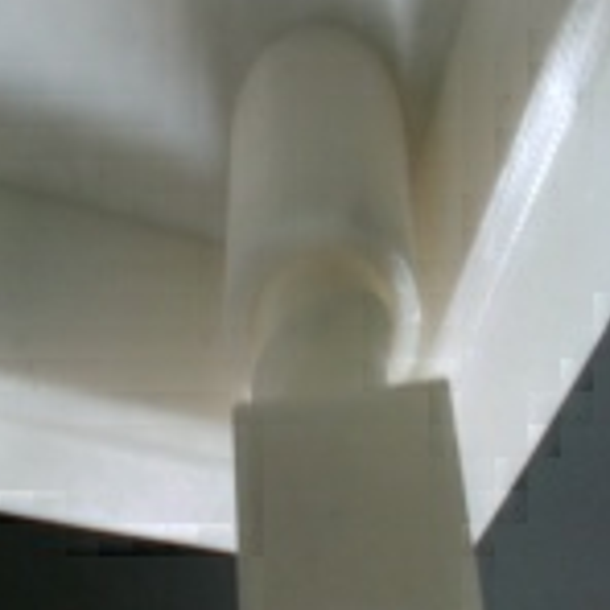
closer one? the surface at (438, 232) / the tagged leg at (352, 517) the tagged leg at (352, 517)
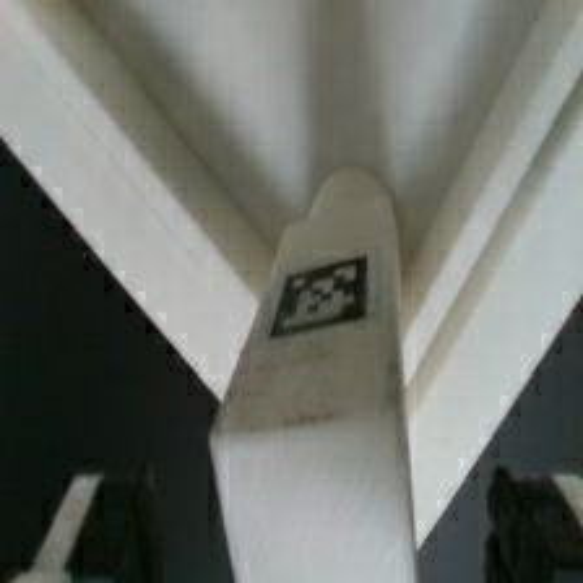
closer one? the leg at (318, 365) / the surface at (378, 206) the leg at (318, 365)
